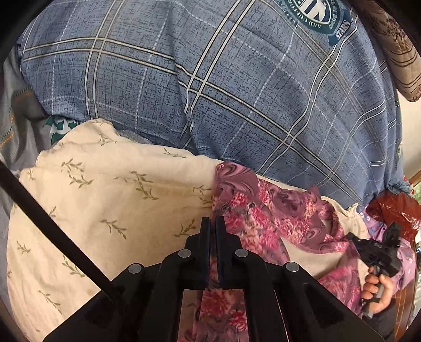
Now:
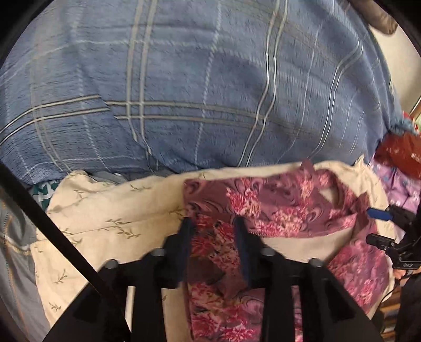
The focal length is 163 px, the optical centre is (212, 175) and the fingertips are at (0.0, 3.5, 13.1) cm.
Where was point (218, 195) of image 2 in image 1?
[252, 182]
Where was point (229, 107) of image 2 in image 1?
[270, 118]
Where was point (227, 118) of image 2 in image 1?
[266, 126]
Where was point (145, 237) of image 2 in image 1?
[161, 204]
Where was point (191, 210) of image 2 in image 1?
[227, 186]
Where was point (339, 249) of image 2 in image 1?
[332, 268]
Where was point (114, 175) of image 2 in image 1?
[142, 138]
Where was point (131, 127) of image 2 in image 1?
[187, 97]
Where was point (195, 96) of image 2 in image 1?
[249, 98]
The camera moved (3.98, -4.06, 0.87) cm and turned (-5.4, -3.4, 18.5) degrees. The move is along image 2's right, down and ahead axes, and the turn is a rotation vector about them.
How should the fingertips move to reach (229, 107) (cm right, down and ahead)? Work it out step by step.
In image 1: (270, 118)
Lens distortion: too large to triangulate
Depth by eye ≈ 18.3 cm
Right of the camera ≈ 2.0 cm
Down from the camera ≈ -8.1 cm
From the fingertips = (right, down, depth) - fingertips = (2.0, -8.1, 18.3) - (0.0, 3.5, 13.1) = (2.0, -11.6, 5.2) cm
Between the fingers? no
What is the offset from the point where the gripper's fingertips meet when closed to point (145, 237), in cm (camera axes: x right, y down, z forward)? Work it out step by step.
In image 1: (161, 204)
Lens distortion: too large to triangulate
Depth by eye ≈ 15.0 cm
Right of the camera ≈ -6.9 cm
Down from the camera ≈ 6.4 cm
From the fingertips = (right, down, depth) - fingertips = (-6.9, 6.4, 15.0) - (0.0, 3.5, 13.1) = (-6.9, 2.9, 1.9) cm
Between the fingers? no
